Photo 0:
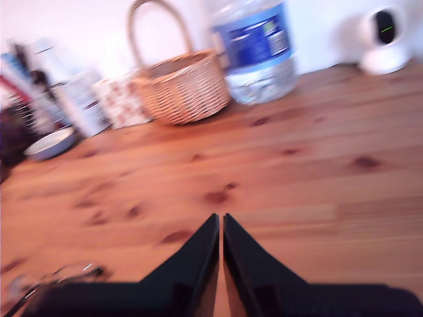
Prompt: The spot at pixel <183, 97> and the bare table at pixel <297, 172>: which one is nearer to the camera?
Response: bare table at pixel <297, 172>

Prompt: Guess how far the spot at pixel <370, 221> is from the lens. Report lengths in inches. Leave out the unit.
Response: 11.8

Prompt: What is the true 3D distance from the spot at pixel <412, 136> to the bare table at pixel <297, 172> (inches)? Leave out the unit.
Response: 6.1

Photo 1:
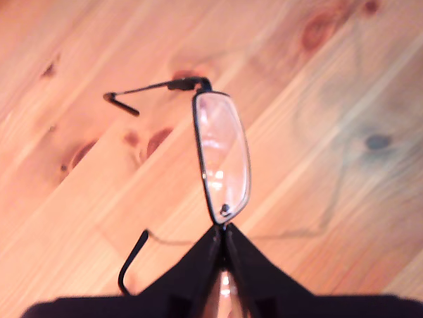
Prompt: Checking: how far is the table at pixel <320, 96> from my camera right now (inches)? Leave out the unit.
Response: 9.3

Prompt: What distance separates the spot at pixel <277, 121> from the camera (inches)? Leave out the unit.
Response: 9.5

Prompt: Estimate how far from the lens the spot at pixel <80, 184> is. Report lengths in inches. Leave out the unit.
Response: 11.0

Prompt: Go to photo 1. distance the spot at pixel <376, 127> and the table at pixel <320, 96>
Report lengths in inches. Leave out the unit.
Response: 1.7

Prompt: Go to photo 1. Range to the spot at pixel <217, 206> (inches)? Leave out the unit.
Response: 4.8

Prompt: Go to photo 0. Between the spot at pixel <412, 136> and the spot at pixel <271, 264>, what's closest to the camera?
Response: spot at pixel <271, 264>

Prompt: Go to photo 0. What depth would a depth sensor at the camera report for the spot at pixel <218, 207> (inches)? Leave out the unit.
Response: 15.5

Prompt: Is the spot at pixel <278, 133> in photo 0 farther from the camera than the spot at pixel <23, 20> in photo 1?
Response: yes

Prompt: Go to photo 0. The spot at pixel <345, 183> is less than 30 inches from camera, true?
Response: yes

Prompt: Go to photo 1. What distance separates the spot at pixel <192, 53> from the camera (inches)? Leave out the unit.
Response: 10.6

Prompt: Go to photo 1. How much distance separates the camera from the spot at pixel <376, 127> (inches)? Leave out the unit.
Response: 8.8

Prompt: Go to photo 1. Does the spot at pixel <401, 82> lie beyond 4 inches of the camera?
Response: yes

